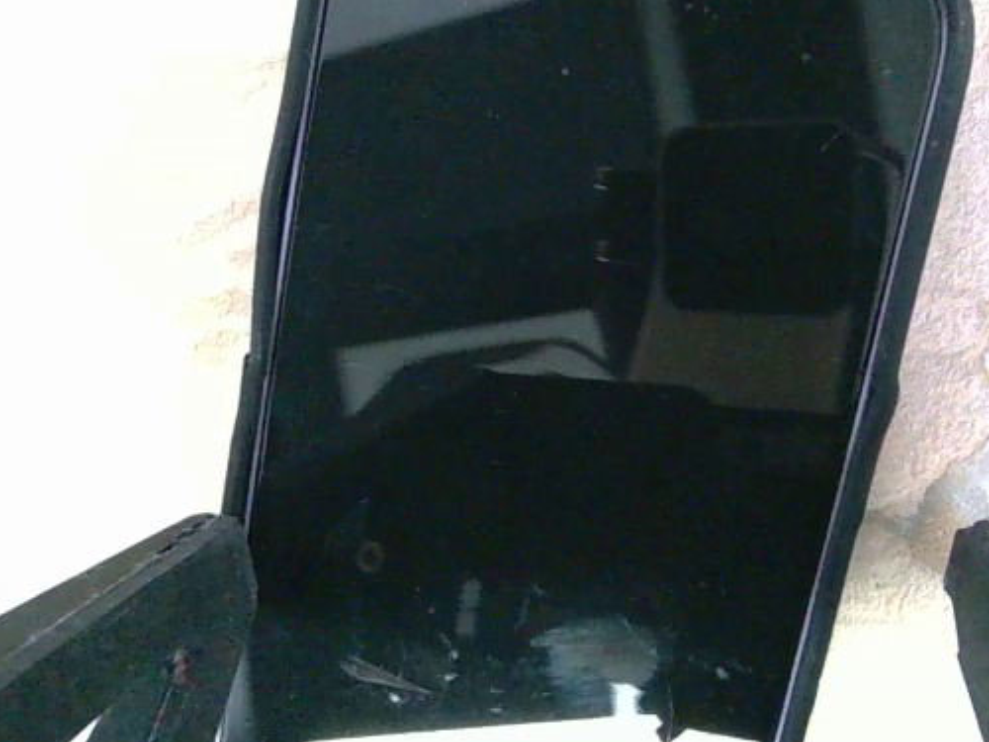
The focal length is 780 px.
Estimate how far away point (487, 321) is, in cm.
9.2
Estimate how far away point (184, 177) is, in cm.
10.5
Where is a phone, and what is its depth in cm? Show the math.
Position in the image: (618, 123)
Edge pixels: (256, 298), (894, 382)
Size in the image = √((894 - 256)² + (382 - 298)²) = 644 px
Real size ≈ 7.6 cm
Distance = focal length × real size / size in the image = 780 × 7.6 / 644 = 9.2 cm
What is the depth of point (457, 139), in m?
0.09
